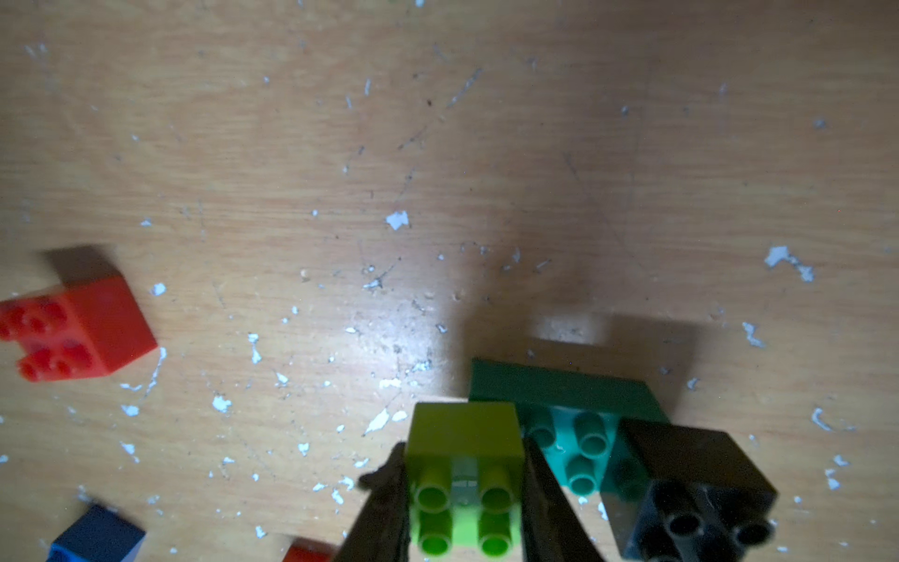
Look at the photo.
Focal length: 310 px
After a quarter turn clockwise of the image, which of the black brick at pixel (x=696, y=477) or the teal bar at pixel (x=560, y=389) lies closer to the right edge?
the teal bar
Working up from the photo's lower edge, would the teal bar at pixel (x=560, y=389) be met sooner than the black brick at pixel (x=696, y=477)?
no
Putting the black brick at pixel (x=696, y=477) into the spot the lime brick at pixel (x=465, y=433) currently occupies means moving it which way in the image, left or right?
left
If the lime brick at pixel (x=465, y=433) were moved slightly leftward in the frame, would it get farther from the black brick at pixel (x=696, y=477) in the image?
yes
